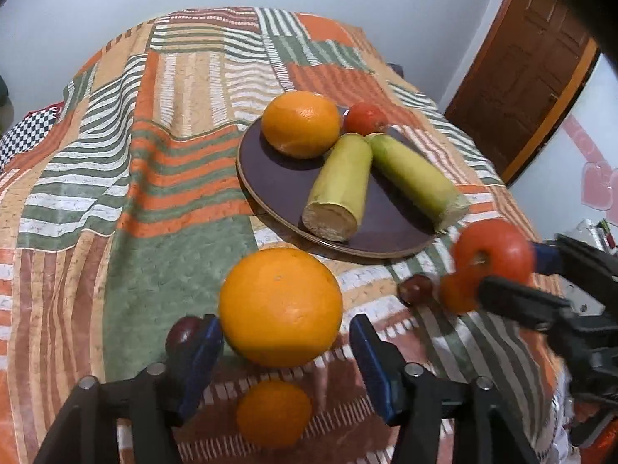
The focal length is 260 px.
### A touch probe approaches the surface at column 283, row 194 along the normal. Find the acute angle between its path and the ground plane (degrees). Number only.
72

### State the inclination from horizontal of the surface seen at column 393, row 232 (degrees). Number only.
18

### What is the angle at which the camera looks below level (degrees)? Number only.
53

